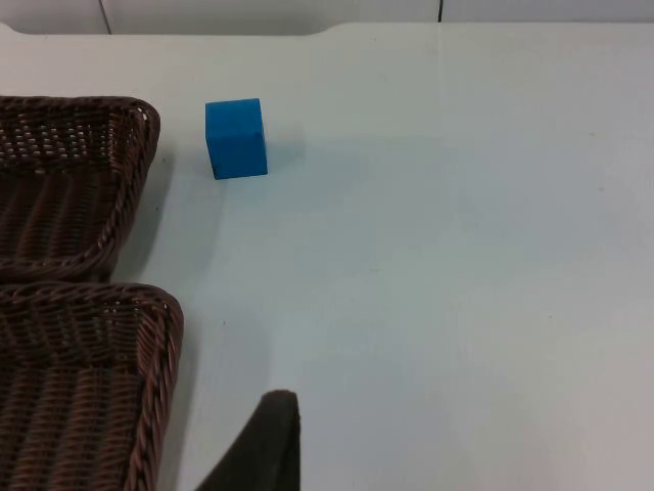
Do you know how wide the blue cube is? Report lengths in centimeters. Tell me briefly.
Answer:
The estimated width of the blue cube is 4.9 cm.
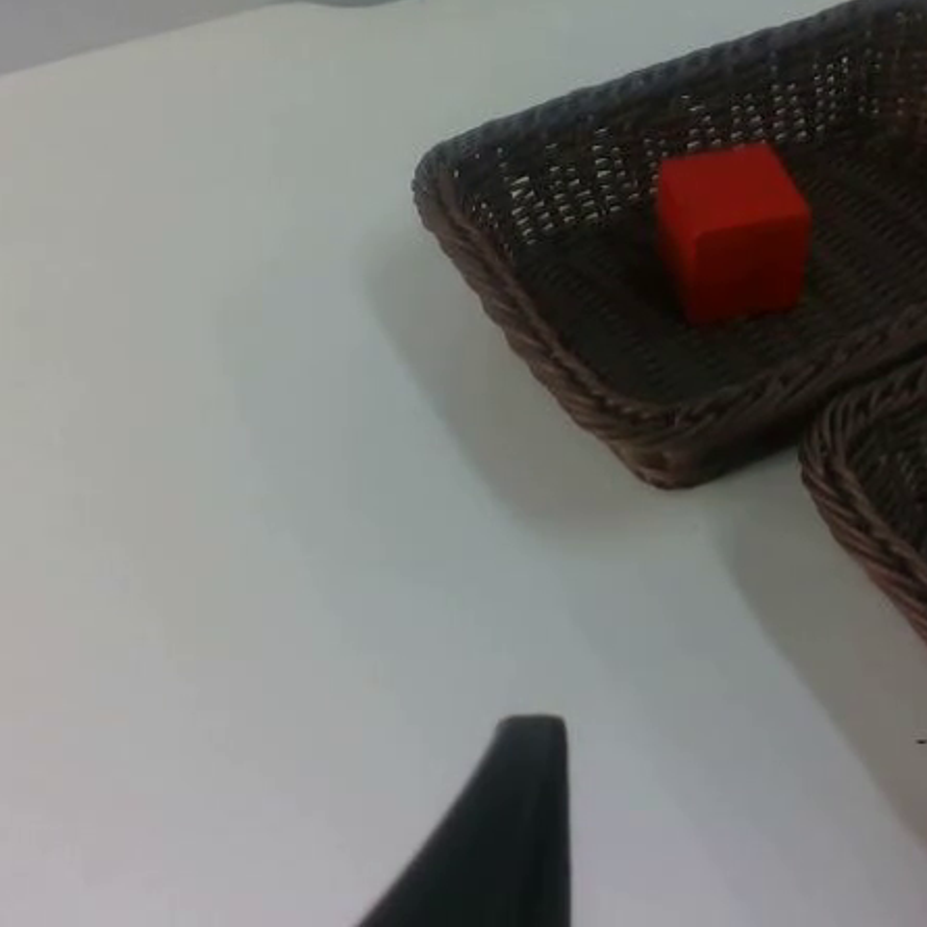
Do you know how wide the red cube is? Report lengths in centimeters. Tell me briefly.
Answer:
The estimated width of the red cube is 6.3 cm.
